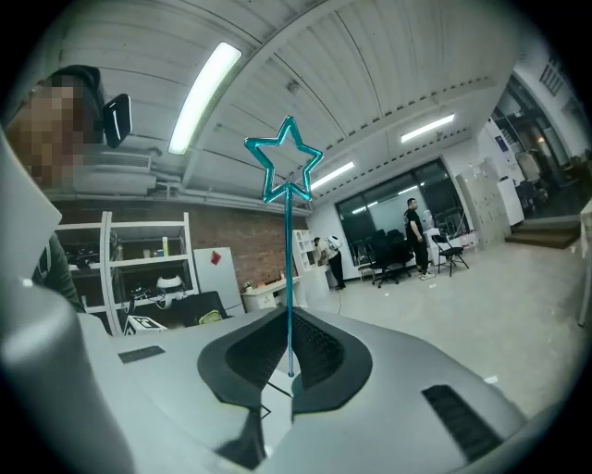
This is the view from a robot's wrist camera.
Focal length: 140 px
Estimate, in the real 3D scene, the distance from the point at [232, 184] to the point at [178, 281]. Give it in m.
2.18 meters.
Pick the nearer of the point at [360, 306] and the point at [178, 281].
The point at [178, 281].
Estimate the distance from the camera to the point at [258, 208]. Give it in m.
3.33 meters.
Tell me the distance from the camera to the point at [299, 204]. Give it in m.
4.80 meters.
What's the camera depth reading for the point at [411, 284]? Give it in m.
2.19 meters.
Guess how far the point at [265, 110] is from the lens. Give it in m.
1.41 meters.
